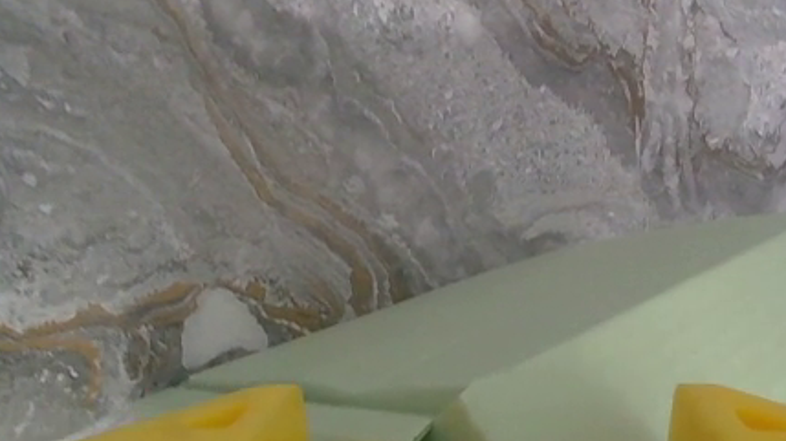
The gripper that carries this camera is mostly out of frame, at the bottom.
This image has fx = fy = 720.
Operator: Does reaching the paper box at column 614, row 355 mean moving the hand left or right?
Robot: Right, as far as I can tell.
Operator: How far in the gripper's pointing direction does the paper box at column 614, row 355 lie beyond the fingertips?
Robot: 0.015m more.
